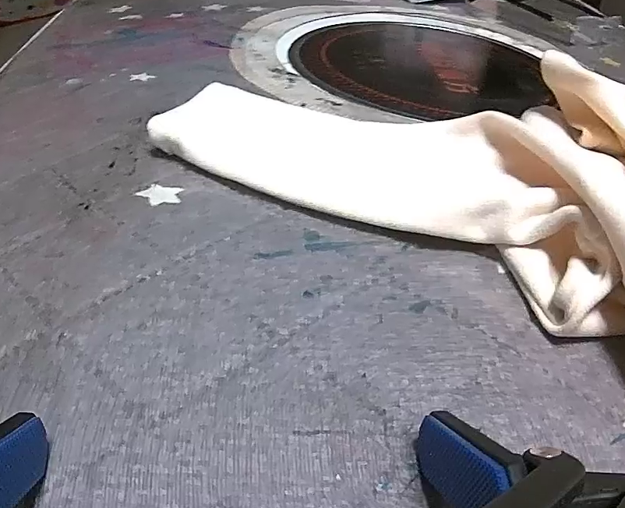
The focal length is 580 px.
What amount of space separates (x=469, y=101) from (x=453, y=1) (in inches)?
11.79

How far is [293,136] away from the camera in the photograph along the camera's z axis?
0.270m

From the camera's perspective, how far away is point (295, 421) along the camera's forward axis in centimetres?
16.0

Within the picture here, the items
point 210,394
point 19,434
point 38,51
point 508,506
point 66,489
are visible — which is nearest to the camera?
point 508,506

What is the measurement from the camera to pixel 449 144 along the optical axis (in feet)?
0.902

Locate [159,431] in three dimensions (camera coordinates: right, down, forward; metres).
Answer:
(-0.042, 0.050, 0.154)

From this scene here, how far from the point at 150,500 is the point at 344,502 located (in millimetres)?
50

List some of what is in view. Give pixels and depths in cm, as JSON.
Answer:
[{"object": "cream garment", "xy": [620, 215], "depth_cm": 17.4}]

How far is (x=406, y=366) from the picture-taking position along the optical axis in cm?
18.0

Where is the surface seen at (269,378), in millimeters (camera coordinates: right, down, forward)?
(-13, 38, 173)

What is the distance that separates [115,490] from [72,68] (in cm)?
34.2

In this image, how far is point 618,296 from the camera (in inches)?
7.25

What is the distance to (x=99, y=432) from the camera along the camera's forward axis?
15.1 centimetres

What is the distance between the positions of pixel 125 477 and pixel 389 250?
0.132 metres

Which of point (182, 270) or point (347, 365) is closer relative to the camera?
point (347, 365)

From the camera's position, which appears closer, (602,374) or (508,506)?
(508,506)

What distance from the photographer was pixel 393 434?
16.0cm

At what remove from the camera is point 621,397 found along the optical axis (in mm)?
173
